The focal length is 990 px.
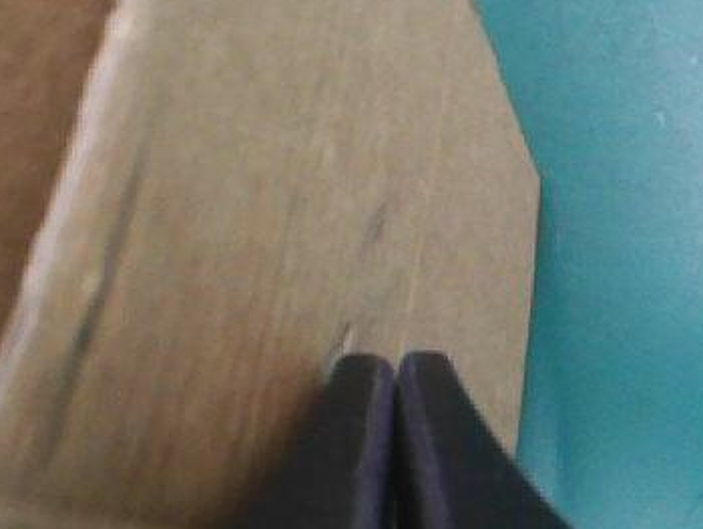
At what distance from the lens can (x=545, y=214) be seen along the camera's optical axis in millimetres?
260

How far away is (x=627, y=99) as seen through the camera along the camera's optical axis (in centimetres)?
25.3

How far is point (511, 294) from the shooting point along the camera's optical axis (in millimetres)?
231

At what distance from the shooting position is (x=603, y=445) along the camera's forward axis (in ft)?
0.83

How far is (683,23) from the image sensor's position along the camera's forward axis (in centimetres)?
24.8

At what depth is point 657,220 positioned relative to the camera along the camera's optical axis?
0.25 metres

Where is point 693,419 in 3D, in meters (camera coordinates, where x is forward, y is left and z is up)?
(0.244, -0.083, -0.037)

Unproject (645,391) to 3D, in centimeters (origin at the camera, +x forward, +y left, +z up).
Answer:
(24.9, -7.3, -3.1)

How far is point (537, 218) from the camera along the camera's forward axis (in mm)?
260

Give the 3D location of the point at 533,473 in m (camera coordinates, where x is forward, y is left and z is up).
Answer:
(0.258, -0.046, -0.053)

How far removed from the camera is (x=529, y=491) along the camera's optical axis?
90 mm

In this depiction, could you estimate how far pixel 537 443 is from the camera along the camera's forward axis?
0.26 m
